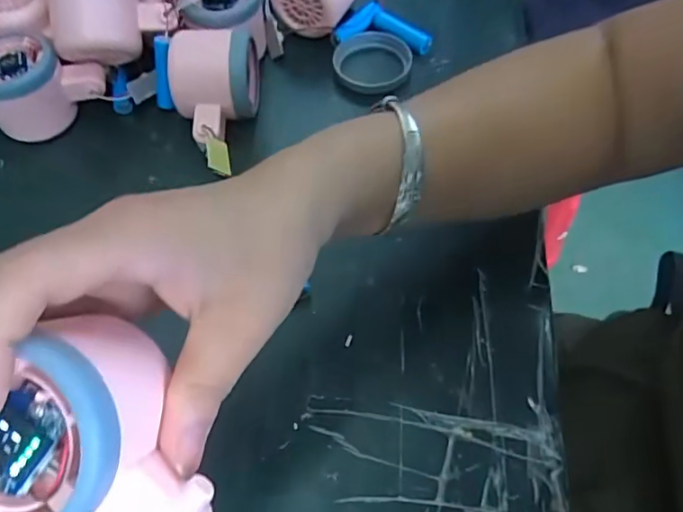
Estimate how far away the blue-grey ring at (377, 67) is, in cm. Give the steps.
Endpoints: (331, 60), (413, 60)
Actual span ≈ 6.2 cm
Apparent span = 413 - 331 = 82 px
Focal length ≈ 550 px
Distance = focal length * actual span / apparent span = 550 * 6.2 / 82 = 41.6 cm
